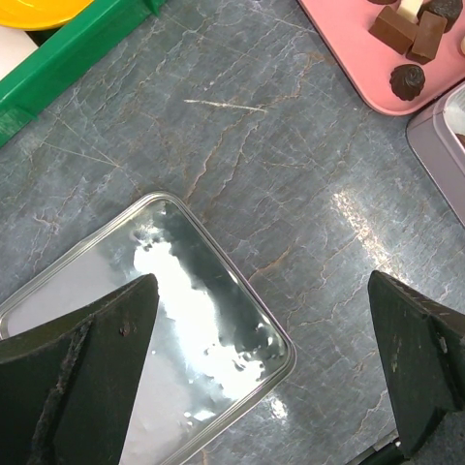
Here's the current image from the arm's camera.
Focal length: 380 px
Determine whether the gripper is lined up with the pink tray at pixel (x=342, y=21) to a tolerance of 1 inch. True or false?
false
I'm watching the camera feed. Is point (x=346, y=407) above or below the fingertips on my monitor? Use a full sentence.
Point (x=346, y=407) appears below the fingertips in the picture.
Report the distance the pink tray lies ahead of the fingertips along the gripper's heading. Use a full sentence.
The gripper's remaining advance to be level with the pink tray is 10.2 inches.
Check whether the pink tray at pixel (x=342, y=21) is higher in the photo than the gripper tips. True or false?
True.
